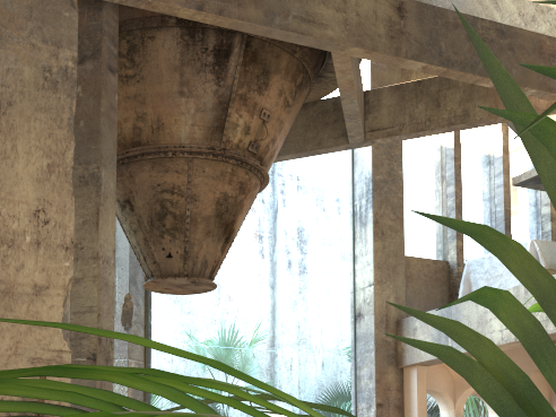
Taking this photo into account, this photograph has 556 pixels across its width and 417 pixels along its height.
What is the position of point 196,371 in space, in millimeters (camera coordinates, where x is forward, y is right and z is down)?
(54559, -4511, 8932)

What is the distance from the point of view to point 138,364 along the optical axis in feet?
43.6

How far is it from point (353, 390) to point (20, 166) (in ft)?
146

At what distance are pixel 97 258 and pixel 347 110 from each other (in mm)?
3974

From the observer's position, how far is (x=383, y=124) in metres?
12.7

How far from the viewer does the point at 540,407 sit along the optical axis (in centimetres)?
52

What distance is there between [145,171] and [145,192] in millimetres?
226

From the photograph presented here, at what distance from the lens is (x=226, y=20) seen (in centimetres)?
971

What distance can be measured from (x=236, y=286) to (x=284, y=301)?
4.98 meters

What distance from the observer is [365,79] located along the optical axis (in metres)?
16.1

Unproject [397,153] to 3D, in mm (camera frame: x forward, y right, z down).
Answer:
(15854, 1807, -806)

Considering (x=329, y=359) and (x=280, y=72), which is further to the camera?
(x=329, y=359)

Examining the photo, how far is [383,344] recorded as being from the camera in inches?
583

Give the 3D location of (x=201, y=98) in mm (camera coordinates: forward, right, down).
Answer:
(10507, -790, -1097)

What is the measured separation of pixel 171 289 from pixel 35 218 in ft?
13.3

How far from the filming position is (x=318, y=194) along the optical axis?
59.2m

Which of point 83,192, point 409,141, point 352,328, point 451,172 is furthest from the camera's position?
point 409,141

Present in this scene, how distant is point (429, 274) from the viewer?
15699 mm

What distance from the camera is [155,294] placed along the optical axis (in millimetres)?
54825

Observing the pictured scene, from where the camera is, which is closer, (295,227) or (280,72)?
(280,72)

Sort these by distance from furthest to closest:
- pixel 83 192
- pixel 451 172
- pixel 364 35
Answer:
pixel 451 172
pixel 364 35
pixel 83 192

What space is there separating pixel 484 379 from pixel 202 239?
10.3 meters

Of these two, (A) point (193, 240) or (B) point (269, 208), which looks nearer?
(A) point (193, 240)
